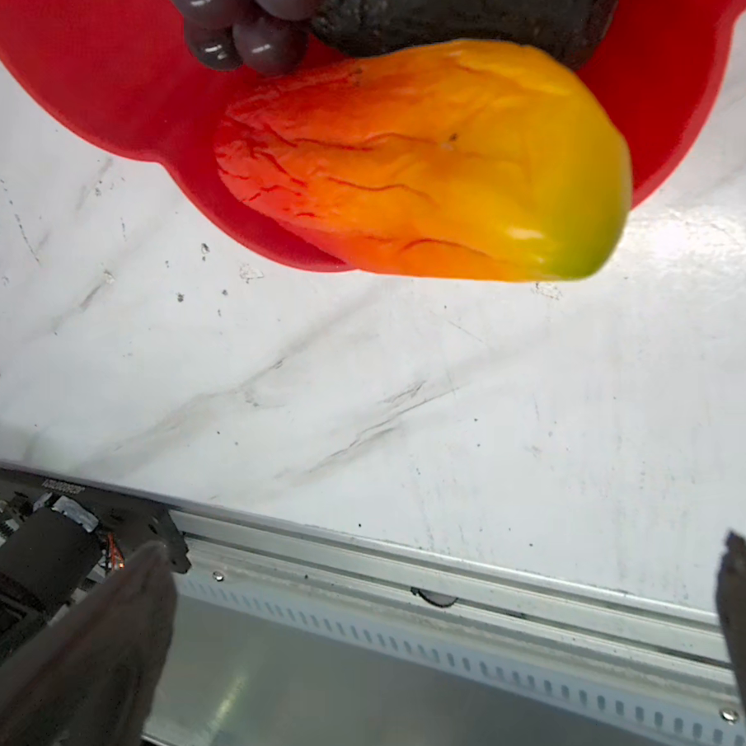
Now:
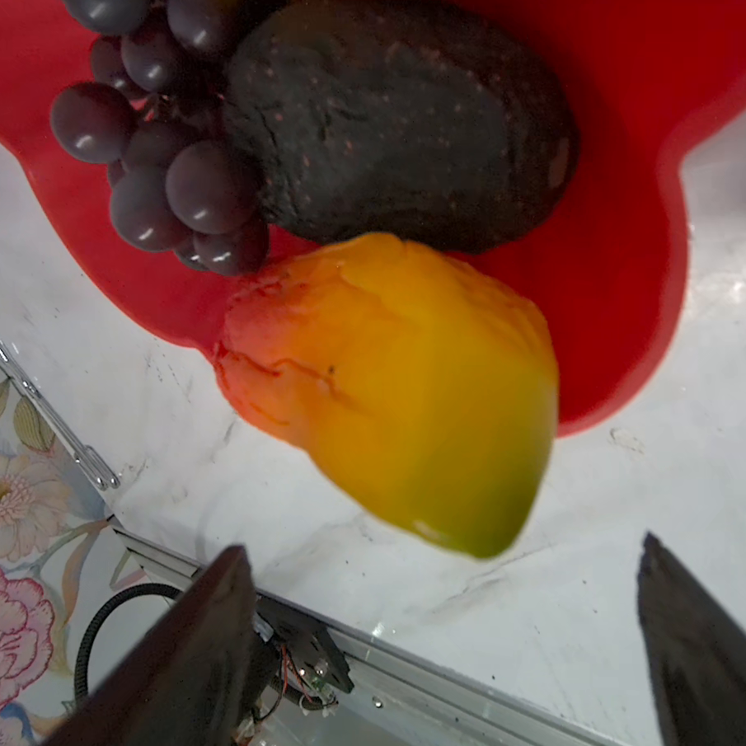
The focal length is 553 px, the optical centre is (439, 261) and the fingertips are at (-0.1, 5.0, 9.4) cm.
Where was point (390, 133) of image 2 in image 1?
out of view
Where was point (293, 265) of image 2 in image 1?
[365, 63]
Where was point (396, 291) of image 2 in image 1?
[531, 74]
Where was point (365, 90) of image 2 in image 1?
out of view
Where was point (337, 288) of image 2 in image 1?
[455, 73]
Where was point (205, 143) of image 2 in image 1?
out of view
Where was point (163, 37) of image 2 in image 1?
out of view
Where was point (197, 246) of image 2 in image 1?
[237, 31]
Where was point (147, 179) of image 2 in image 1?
out of view
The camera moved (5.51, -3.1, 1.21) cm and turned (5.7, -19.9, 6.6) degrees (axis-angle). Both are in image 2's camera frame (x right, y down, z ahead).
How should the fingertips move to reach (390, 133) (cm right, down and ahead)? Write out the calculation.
In image 1: out of view, so can't triangulate
Depth by eye ≈ 10.3 cm
Right of the camera ≈ -0.9 cm
Down from the camera ≈ -2.2 cm
From the fingertips = (right, down, depth) - fingertips = (-0.9, -2.2, 10.3) - (-0.1, 5.0, 9.4) = (-0.8, -7.2, 0.9) cm
Between the fingers? no
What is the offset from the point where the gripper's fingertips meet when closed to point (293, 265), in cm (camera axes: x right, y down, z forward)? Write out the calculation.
In image 1: (365, 63)
Lens distortion: small
With the camera's turn undone = (365, 63) rotated by (-5.7, 19.9, -6.6) degrees = (539, 121)
Parallax in x = 539 - 293 = 246 px
Pixels from centre = 539 - 439 = 100 px
Depth = (focal length · move right - pixels from centre · move ahead) / parallax = (553 · 5.51 - 100 · 1.21) / 246 = (3047.03 - 121) / 246 = 2926.03 / 246 = 11.9 cm
Right of the camera = (x - centre x) · depth / focal length = (293 - 439) · 11.9 / 553 = -3.1 cm
Down from the camera = (y - centre y) · depth / focal length = (265 - 261) · 11.9 / 553 = 0.1 cm
From the fingertips = (right, down, depth) - fingertips = (-3.1, 0.1, 11.9) - (-0.1, 5.0, 9.4) = (-3.0, -4.9, 2.5) cm
Between the fingers? no
